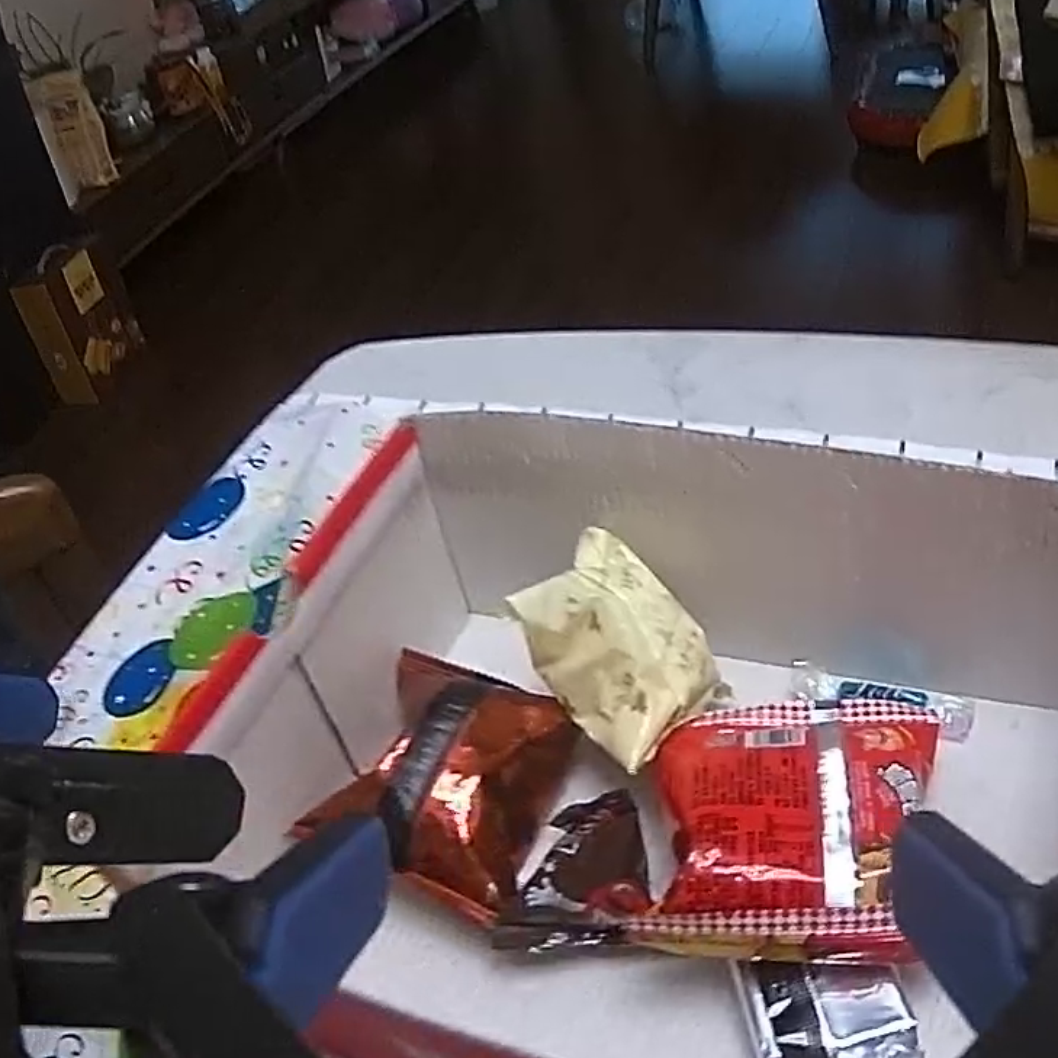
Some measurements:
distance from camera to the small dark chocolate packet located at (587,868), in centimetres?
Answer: The small dark chocolate packet located at (587,868) sits about 33.0 cm away.
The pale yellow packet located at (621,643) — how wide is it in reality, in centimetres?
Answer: Somewhere near 6.8 cm.
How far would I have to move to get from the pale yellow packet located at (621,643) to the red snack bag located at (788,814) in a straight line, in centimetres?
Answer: roughly 8.5 cm
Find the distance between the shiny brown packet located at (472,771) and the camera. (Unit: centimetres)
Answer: Close to 35.7 cm.
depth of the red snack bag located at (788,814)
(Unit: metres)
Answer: The camera is 0.321 m from the red snack bag located at (788,814).
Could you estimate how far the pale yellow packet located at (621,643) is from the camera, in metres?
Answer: 0.368 m or so.
